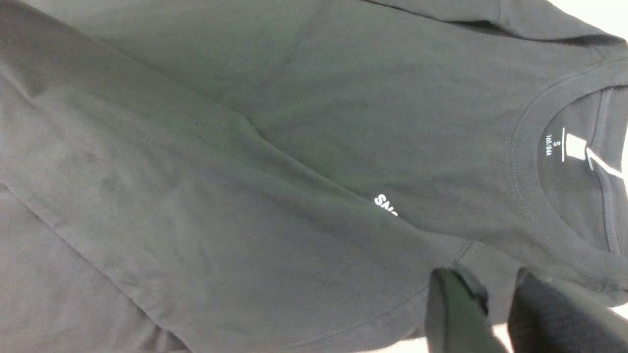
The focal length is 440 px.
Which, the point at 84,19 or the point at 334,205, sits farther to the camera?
the point at 84,19

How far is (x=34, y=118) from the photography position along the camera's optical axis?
375 mm

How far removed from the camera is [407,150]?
1.220ft

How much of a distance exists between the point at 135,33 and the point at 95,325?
0.830 ft

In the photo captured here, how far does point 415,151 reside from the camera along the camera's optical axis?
1.219 feet

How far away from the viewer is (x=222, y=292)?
330 millimetres

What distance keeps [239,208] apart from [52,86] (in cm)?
20.0

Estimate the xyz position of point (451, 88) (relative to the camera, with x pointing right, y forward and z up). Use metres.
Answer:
(0.113, 0.393, 0.085)

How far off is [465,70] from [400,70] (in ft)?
0.192

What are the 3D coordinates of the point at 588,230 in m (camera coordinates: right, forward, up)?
(0.207, 0.350, -0.036)

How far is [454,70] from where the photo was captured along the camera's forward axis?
400 mm

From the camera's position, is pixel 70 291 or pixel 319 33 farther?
pixel 319 33

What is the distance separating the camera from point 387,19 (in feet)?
1.369

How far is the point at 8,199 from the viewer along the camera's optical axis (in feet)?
1.154

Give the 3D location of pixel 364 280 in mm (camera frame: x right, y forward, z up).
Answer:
(31, 334, -72)

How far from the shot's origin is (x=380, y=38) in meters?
0.410

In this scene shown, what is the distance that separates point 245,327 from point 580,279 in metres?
0.252

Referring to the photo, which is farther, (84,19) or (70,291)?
(84,19)

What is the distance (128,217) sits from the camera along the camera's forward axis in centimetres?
34.8

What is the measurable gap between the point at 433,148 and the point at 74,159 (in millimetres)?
295

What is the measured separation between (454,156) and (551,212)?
0.087 meters
